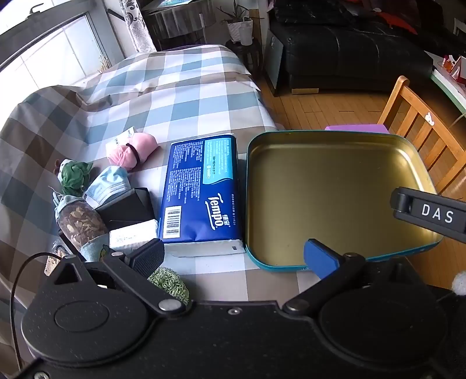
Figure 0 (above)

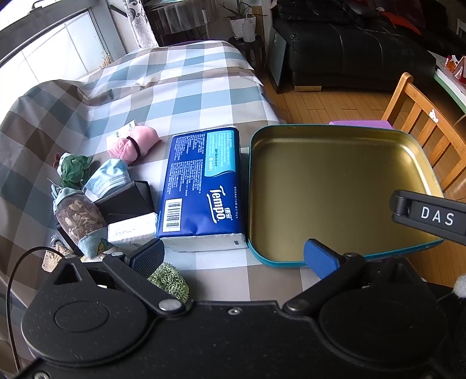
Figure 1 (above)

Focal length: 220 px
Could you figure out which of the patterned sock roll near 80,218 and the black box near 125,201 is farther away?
The black box.
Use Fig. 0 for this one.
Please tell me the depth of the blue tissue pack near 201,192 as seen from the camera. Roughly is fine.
10 inches.
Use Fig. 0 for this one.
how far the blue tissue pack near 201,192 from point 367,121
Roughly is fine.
39 inches.
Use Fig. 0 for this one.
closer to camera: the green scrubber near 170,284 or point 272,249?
The green scrubber near 170,284.
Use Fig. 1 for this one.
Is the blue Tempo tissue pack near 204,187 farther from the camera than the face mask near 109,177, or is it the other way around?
The face mask.
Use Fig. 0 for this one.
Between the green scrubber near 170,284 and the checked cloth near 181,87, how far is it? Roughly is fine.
17 inches.
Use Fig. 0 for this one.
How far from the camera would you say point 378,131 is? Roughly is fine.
13 inches.
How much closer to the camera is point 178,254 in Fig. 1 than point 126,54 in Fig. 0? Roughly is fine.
31 inches.
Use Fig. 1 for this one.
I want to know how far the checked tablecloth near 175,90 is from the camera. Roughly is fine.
18 inches.
